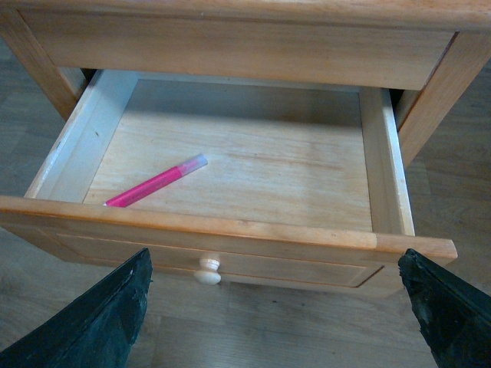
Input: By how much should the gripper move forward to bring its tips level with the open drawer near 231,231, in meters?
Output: 0.095
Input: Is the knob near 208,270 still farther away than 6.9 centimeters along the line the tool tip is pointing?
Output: Yes
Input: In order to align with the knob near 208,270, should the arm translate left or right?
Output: left
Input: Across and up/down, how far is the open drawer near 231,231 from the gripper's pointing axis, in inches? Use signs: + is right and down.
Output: -0.7, 2.5
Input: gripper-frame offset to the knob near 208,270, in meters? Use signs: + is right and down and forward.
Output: -0.041, 0.127, 0.120
